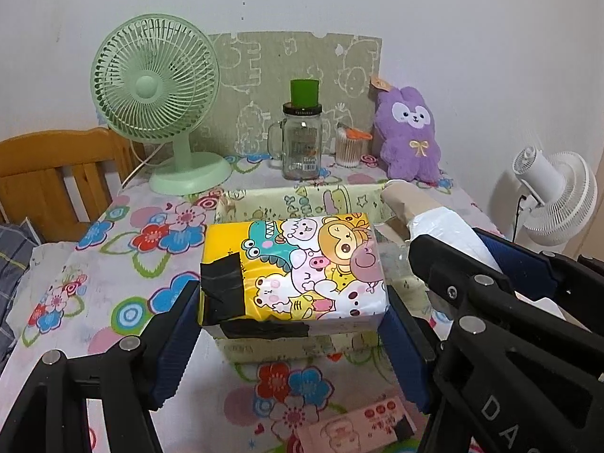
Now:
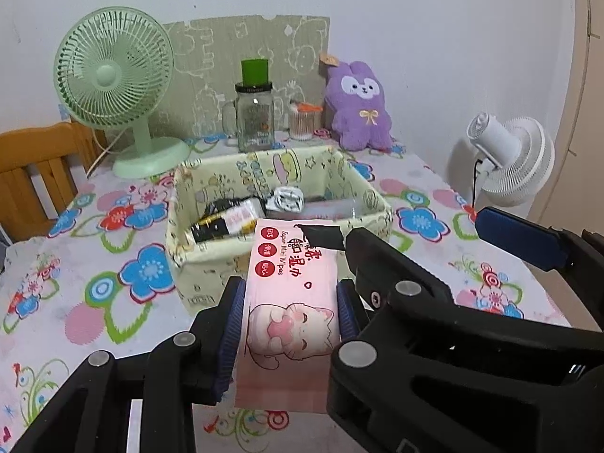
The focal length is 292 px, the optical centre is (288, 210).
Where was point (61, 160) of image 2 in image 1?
[96, 165]
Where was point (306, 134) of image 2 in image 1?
[353, 160]
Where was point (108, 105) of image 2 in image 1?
[147, 118]
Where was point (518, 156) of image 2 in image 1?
[561, 194]
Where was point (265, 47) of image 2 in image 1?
[314, 66]
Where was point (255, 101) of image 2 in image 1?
[303, 123]
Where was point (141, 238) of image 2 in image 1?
[175, 264]
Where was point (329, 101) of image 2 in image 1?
[378, 127]
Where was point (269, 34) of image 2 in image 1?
[319, 52]
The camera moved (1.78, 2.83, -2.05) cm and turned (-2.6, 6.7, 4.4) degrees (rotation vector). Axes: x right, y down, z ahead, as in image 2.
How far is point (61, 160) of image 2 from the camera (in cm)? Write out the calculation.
In image 1: (96, 165)
Lens distortion: too large to triangulate
Estimated depth ≈ 57.9 cm
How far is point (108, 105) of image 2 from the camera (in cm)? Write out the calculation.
In image 1: (147, 118)
Lens distortion: too large to triangulate
Estimated depth ≈ 38.1 cm
